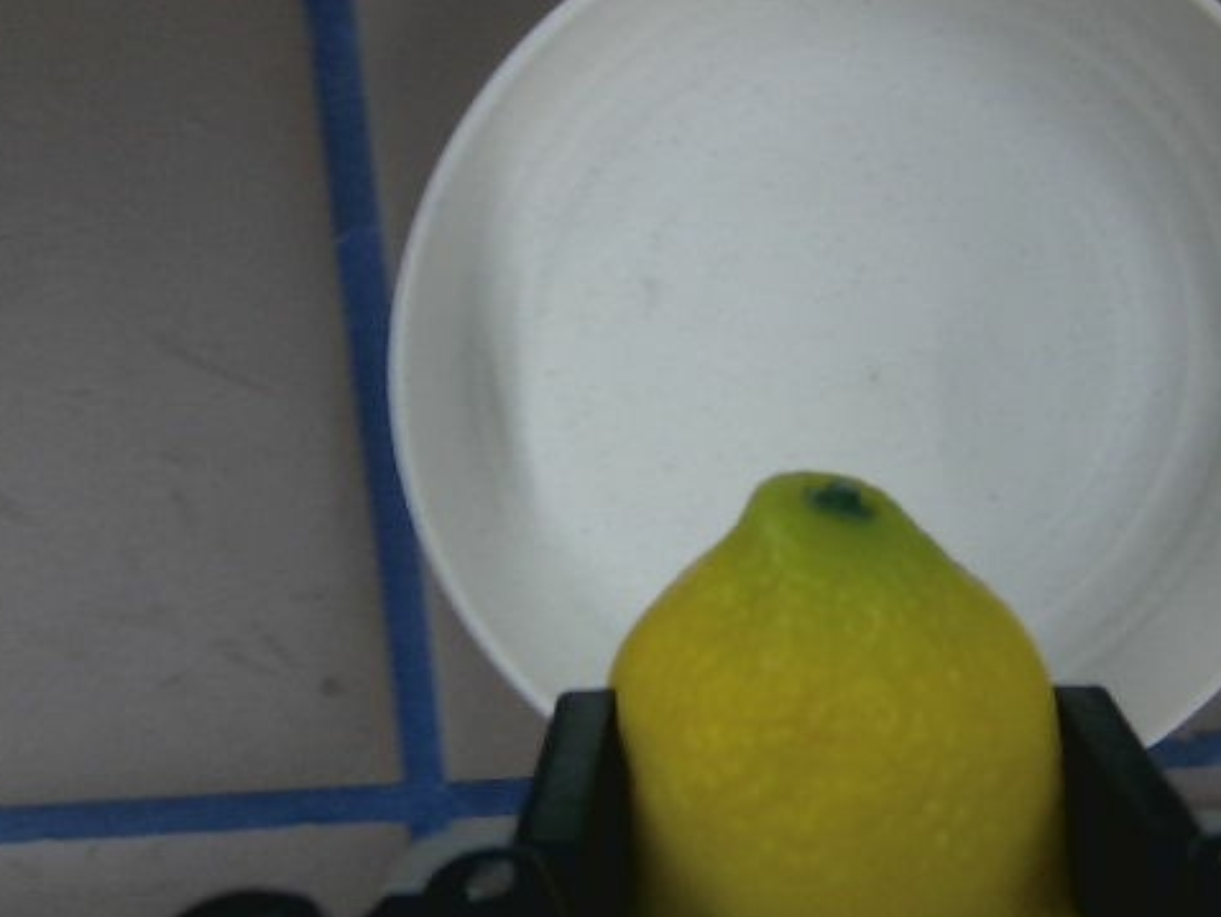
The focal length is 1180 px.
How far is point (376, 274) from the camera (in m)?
0.251
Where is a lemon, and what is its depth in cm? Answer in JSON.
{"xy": [836, 708], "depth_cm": 12.3}
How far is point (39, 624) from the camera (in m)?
0.263
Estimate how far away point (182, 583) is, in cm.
26.3
